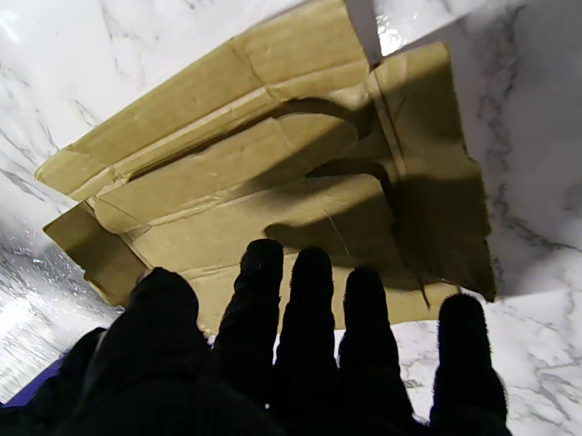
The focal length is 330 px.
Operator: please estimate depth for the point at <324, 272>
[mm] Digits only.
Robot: 127
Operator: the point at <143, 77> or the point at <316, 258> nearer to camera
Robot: point at <316, 258>
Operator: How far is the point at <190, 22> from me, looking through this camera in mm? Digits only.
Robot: 132
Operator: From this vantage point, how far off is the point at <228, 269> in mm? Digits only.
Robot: 187
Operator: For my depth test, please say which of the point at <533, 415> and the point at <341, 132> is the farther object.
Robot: point at <533, 415>
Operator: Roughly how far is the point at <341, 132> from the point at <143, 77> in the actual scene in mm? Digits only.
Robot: 95
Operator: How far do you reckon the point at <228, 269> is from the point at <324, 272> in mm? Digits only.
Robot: 78
